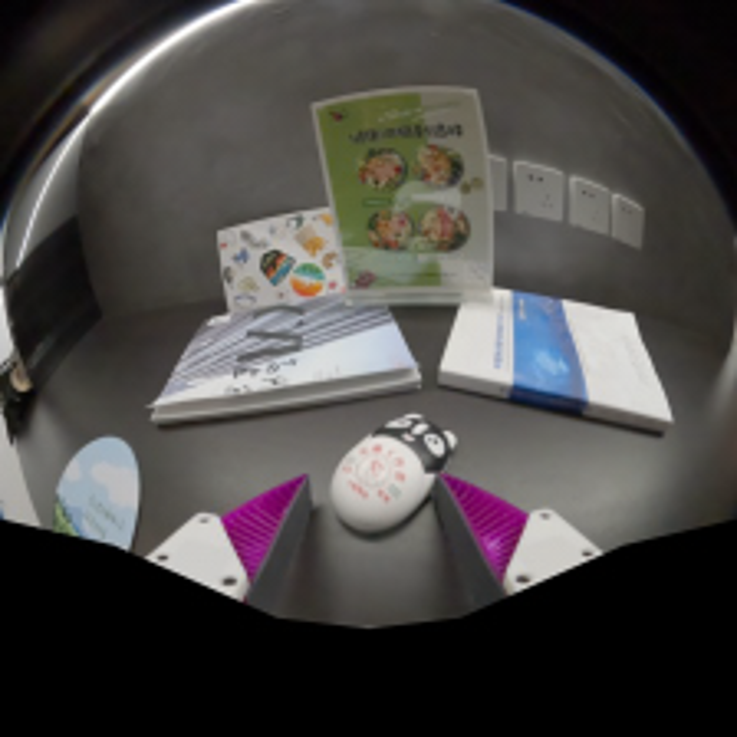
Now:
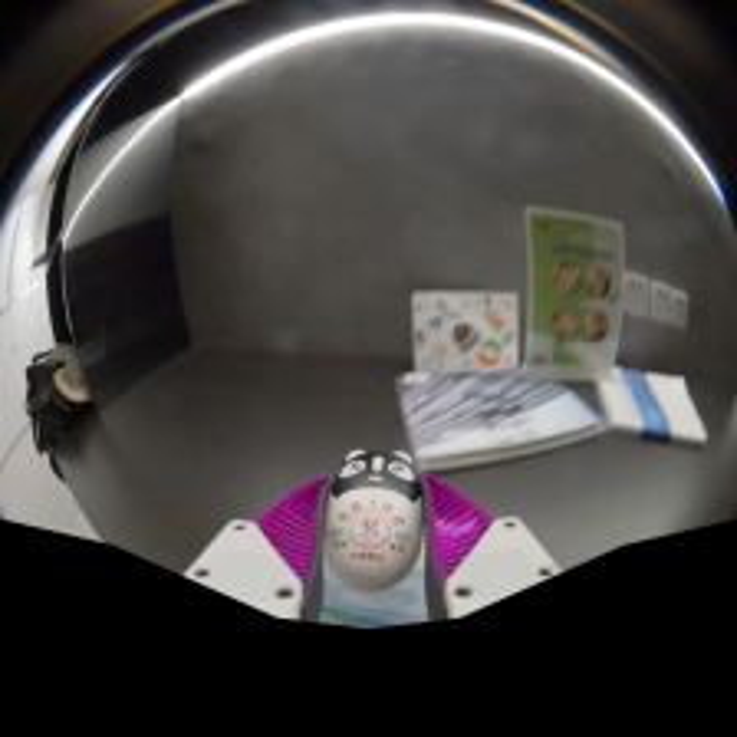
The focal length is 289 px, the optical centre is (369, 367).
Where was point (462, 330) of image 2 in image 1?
[270, 259]
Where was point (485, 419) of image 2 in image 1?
[245, 362]
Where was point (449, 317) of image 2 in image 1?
[255, 248]
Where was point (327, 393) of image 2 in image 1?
[153, 346]
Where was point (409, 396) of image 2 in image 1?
[197, 340]
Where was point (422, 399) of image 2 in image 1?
[205, 343]
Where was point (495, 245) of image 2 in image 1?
[304, 156]
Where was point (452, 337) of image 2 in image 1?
[260, 269]
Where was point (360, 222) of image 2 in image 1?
[182, 175]
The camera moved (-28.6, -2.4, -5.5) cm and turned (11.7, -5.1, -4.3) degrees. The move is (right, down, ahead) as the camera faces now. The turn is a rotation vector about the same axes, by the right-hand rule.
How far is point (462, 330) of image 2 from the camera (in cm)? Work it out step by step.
In image 1: (270, 259)
Lens distortion: too large to triangulate
Depth: about 52.2 cm
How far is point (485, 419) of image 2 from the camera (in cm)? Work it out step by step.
In image 1: (245, 362)
Lens distortion: too large to triangulate
Depth: about 38.3 cm
